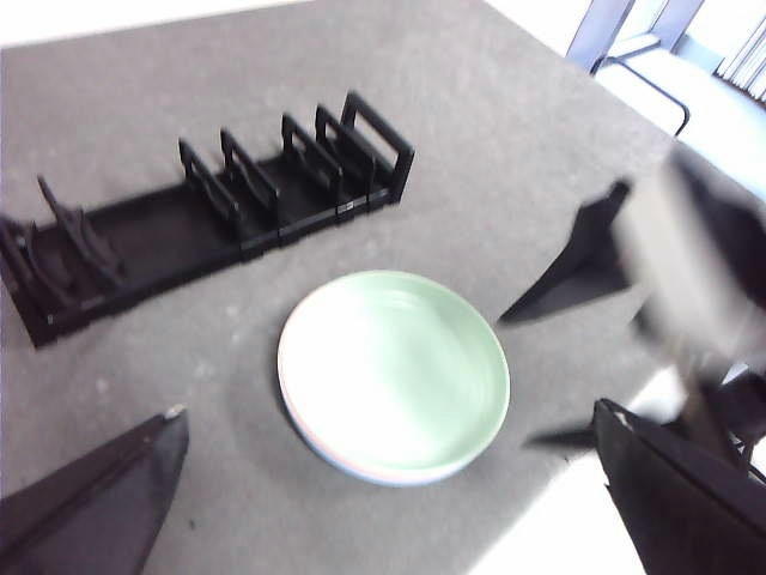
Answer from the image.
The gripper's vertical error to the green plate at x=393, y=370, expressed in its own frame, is 7.2 inches down.
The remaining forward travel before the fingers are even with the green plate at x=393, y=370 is 13.7 inches.
